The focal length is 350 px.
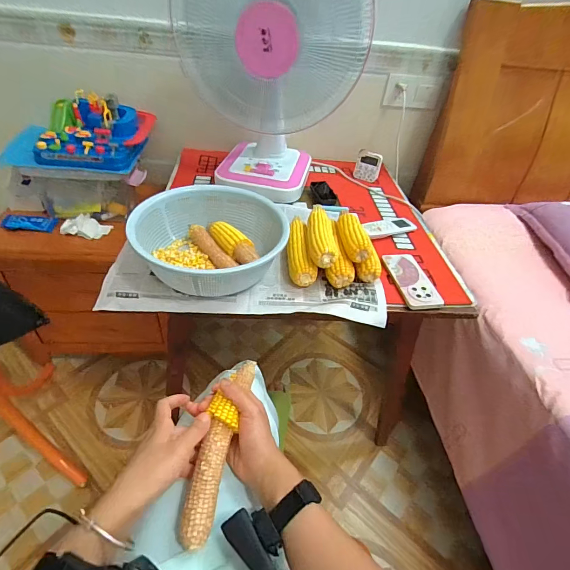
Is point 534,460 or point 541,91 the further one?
point 541,91

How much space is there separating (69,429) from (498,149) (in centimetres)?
160.2

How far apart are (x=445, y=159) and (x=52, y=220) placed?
1.244 metres

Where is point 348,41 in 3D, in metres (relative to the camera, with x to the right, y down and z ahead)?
(0.141, -0.545, 0.782)

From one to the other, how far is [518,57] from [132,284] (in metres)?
1.197

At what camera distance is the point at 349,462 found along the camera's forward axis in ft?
3.482

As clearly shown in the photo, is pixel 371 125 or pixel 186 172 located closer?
pixel 186 172

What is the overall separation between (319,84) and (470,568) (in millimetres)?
1256

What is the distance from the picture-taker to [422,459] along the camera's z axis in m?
1.046

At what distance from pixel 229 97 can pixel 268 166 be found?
0.651 feet

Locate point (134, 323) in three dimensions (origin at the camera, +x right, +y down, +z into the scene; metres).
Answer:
(-0.546, 0.141, 1.267)

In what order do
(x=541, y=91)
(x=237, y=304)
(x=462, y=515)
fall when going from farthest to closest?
(x=541, y=91), (x=462, y=515), (x=237, y=304)

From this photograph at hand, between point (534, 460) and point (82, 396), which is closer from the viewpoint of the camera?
point (534, 460)

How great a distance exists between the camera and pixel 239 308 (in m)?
0.633

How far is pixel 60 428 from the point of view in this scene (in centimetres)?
106.7

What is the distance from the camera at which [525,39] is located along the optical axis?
96.5 centimetres

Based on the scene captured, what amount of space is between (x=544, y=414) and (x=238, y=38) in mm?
947

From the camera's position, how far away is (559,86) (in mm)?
1042

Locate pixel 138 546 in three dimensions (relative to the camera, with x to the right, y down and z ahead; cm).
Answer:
(-15.7, 27.9, 37.2)

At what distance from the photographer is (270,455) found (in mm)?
405

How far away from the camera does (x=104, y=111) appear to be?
0.932 m

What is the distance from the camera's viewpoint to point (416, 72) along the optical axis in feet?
3.465

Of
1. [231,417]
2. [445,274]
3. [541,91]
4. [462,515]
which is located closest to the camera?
[231,417]
